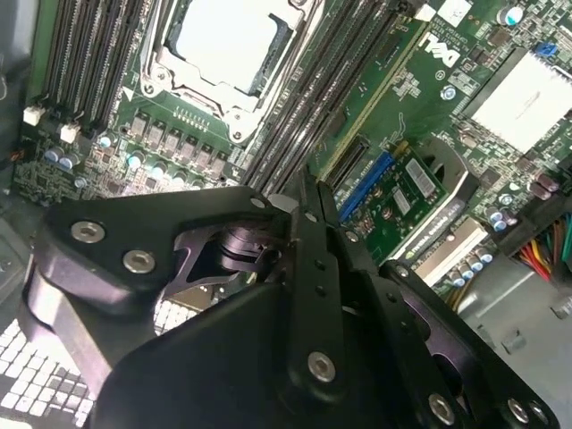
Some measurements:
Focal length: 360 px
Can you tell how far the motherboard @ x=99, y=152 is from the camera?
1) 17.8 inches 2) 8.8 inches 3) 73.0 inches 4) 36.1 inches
2) 8.8 inches
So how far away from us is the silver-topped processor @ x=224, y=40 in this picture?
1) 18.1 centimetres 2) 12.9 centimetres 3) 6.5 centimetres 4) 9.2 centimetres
1) 18.1 centimetres
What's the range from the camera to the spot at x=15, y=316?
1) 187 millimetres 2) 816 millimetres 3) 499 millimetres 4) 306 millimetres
1) 187 millimetres
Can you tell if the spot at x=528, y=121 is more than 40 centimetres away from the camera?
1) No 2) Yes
1) No
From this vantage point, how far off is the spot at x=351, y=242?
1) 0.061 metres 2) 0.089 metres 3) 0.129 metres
3) 0.129 metres
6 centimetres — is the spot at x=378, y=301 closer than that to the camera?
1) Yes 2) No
2) No
